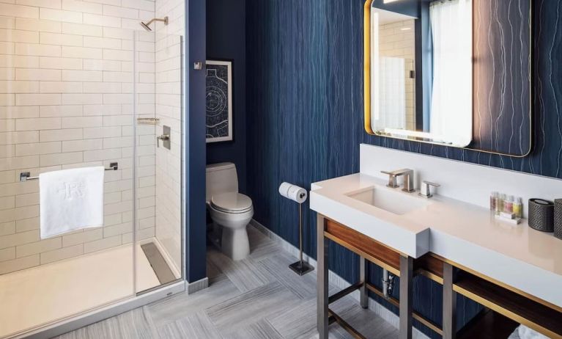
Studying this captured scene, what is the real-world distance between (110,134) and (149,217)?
66 centimetres

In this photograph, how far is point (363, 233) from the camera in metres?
1.54

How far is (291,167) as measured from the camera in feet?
9.89

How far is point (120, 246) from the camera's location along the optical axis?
265cm

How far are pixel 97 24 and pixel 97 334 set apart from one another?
245cm

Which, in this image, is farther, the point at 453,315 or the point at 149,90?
the point at 149,90

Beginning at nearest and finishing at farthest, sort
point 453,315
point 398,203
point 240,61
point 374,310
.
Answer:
point 453,315
point 398,203
point 374,310
point 240,61

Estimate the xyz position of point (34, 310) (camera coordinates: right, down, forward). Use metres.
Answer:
(-1.58, 0.90, 2.21)

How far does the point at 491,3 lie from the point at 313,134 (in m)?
1.43

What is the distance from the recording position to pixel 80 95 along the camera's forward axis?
2471mm

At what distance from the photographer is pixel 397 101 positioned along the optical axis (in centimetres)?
199

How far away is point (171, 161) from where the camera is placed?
2.57 m

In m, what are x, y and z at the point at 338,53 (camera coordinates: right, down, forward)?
(0.40, -0.79, 2.36)

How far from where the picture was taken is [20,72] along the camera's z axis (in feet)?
7.14

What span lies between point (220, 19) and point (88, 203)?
2142mm

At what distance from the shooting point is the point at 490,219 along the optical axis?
144cm

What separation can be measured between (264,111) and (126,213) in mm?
1554

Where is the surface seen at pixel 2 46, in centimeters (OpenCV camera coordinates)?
(-170, -75, 211)

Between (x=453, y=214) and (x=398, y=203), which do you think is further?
(x=398, y=203)

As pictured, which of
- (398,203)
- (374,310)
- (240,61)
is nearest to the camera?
(398,203)

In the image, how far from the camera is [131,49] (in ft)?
7.88

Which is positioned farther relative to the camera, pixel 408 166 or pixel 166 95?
pixel 166 95

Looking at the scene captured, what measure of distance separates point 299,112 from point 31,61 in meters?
1.89
